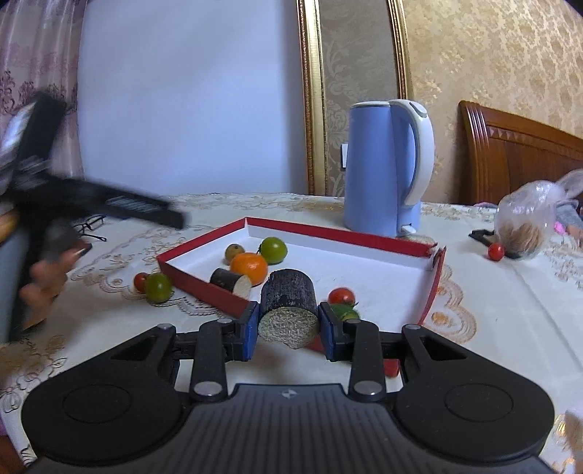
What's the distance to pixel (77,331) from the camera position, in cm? 23.0 cm
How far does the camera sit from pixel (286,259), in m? 0.382 m
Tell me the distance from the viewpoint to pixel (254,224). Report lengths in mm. 466 mm
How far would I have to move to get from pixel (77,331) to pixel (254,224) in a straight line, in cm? 32.7 cm
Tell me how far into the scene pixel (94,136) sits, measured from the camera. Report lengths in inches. 43.2 in
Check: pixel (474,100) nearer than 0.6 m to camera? no
